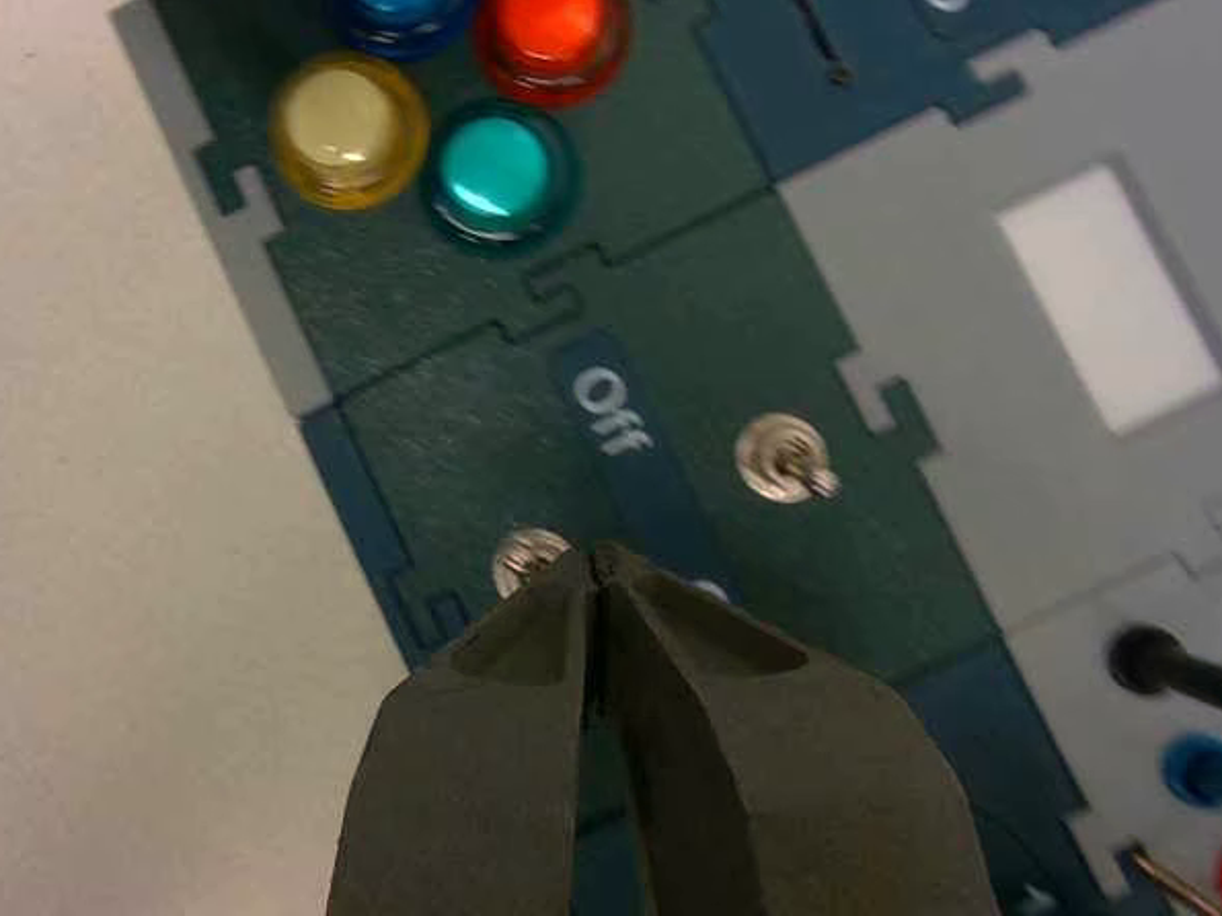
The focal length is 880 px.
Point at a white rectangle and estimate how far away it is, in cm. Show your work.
Pixel: (1114, 300)
Edge pixels: (1050, 188), (1170, 411)
Size in pixels = √((1170 - 1050)² + (411 - 188)²) = 253 px
Real size ≈ 5.0 cm
Distance = focal length × real size / size in pixels = 880 × 5.0 / 253 = 17.4 cm
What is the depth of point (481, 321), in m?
0.180
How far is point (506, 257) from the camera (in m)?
0.179
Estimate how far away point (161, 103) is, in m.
0.189
